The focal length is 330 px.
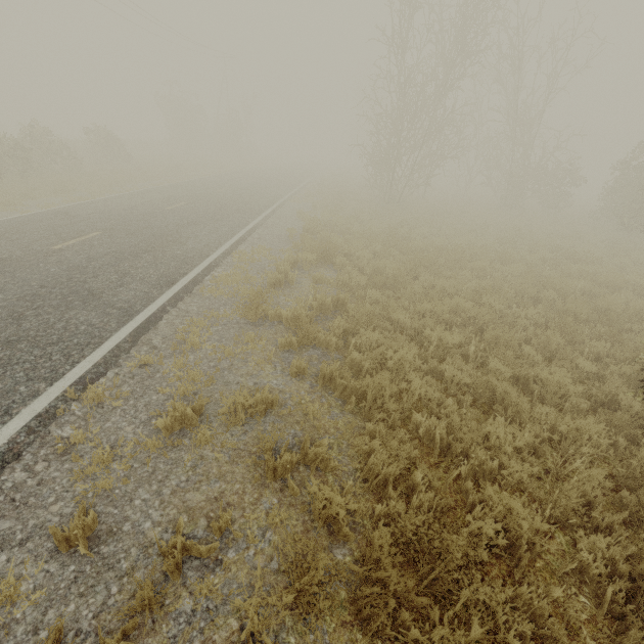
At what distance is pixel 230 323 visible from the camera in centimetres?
633

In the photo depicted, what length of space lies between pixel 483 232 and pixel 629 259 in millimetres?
5556

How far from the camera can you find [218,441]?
12.8 ft

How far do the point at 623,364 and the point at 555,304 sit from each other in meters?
3.03

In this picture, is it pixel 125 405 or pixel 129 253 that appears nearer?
pixel 125 405

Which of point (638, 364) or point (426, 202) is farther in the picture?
point (426, 202)

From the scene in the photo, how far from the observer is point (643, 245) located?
16641 millimetres

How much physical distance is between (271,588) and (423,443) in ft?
8.42

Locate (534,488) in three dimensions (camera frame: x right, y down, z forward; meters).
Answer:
(2.48, 1.94, 3.84)

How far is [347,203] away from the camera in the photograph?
2040cm

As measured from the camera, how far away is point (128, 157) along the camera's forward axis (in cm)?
2627

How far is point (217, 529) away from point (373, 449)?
1917 mm

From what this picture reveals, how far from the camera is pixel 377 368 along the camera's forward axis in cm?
542

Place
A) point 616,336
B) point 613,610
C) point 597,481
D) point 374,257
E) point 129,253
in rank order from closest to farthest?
point 613,610 → point 597,481 → point 616,336 → point 129,253 → point 374,257

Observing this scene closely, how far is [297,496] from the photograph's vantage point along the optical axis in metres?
3.41

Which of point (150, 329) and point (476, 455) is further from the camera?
point (150, 329)

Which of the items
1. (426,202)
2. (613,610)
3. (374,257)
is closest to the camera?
(613,610)

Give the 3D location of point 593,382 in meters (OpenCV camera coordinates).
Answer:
(5.02, 1.12, 6.09)

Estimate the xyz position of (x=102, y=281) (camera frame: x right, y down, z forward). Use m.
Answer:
(-4.62, -0.85, 6.86)

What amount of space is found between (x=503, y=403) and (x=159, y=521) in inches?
186

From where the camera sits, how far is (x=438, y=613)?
2313 millimetres

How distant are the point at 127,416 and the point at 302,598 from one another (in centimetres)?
292
